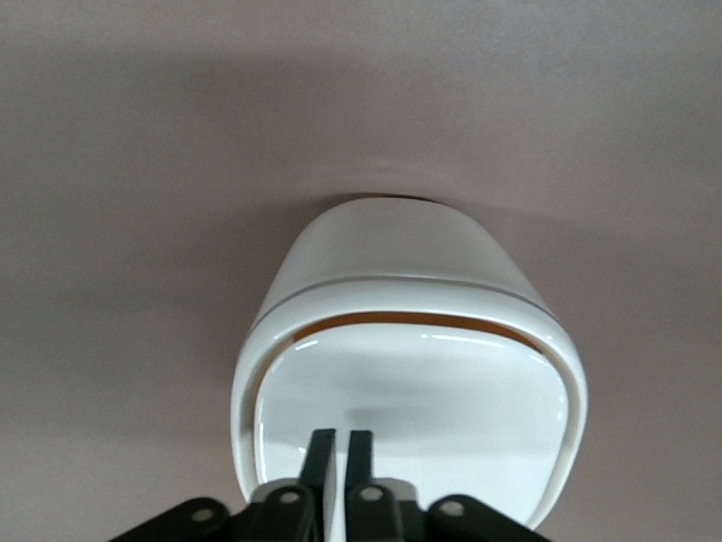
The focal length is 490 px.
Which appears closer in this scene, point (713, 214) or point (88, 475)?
point (713, 214)

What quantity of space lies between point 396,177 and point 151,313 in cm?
17.9

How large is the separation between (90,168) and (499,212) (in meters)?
0.234

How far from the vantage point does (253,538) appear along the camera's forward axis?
90mm

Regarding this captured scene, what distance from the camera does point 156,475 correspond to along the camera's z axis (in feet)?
1.232

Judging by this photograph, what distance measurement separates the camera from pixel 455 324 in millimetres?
153

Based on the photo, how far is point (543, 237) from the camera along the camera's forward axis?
284mm

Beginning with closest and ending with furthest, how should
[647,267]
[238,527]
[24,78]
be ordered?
[238,527] → [24,78] → [647,267]

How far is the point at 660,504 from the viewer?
1.225 feet

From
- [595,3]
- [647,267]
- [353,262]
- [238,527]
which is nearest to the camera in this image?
[238,527]

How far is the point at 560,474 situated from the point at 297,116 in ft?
0.689

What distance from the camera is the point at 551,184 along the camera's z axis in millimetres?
271

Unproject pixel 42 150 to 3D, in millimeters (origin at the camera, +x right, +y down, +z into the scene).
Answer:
(-177, -67, 274)

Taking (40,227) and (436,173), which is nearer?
(436,173)

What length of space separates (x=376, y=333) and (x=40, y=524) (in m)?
0.412

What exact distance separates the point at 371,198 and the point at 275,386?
0.142m

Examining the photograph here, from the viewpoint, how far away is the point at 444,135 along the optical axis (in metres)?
0.262

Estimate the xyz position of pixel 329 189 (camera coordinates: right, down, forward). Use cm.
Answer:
(-1.8, -4.6, 27.7)

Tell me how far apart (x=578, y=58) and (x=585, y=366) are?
0.194 m

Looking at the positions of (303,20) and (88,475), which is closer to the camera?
(303,20)

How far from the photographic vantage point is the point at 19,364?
1.102 feet

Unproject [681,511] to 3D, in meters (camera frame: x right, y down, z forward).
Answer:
(0.257, 0.193, 0.375)

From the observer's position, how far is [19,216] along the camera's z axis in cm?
29.1
